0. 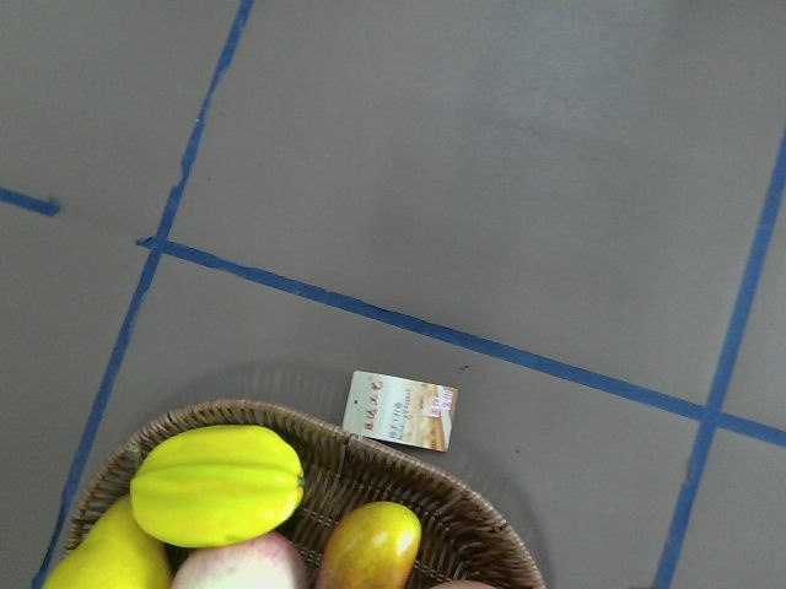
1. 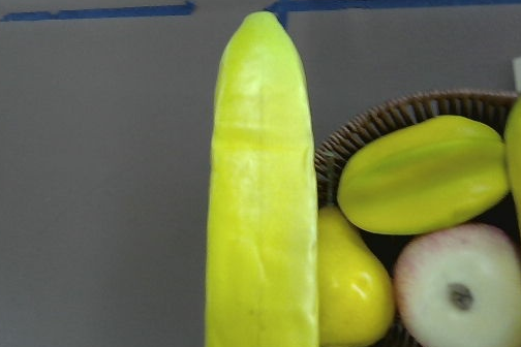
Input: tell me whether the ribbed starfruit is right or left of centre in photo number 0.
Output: Left
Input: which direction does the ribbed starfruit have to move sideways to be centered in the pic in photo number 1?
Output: Left
